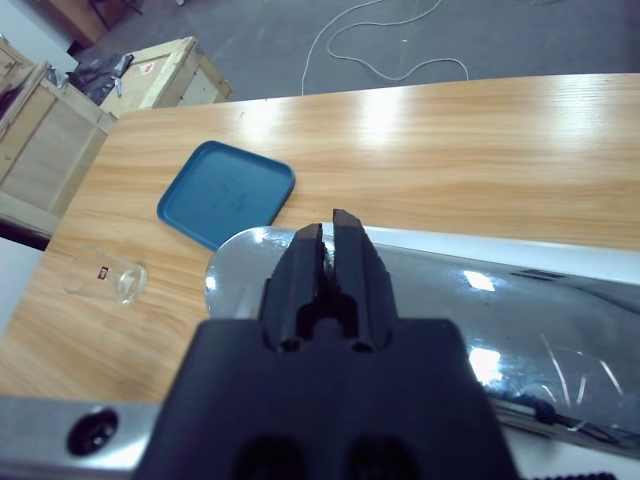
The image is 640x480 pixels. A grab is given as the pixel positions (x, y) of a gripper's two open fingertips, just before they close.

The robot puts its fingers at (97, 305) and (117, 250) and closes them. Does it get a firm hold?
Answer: Yes

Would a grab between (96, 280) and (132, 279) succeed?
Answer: No

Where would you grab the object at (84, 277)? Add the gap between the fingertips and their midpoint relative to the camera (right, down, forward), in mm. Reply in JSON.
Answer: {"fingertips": [[96, 305], [119, 251]], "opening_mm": 88, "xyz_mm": [-342, 38, 460]}

